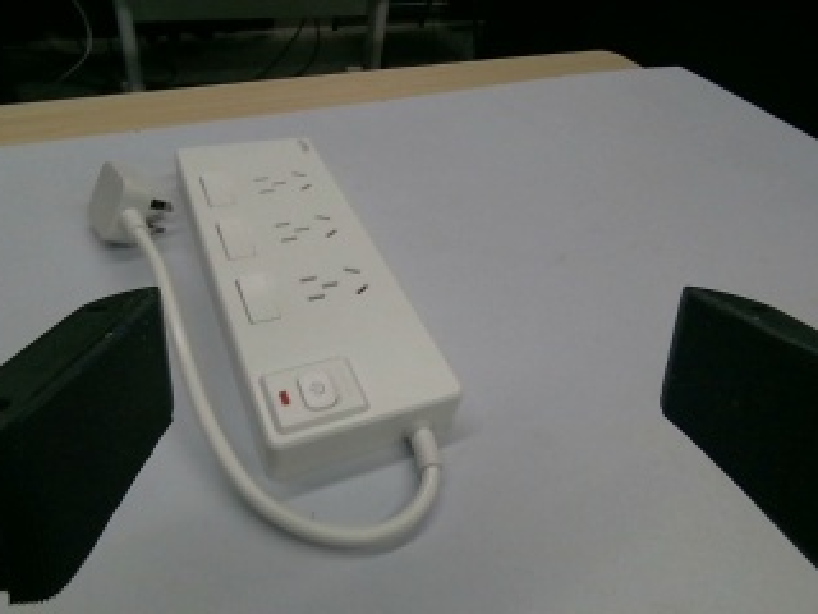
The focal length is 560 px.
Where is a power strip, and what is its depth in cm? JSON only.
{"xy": [348, 382], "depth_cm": 22.9}
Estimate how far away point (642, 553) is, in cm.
22.2
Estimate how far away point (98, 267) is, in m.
0.29
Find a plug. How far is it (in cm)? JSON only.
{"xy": [123, 193], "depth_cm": 28.3}
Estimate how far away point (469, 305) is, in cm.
30.7
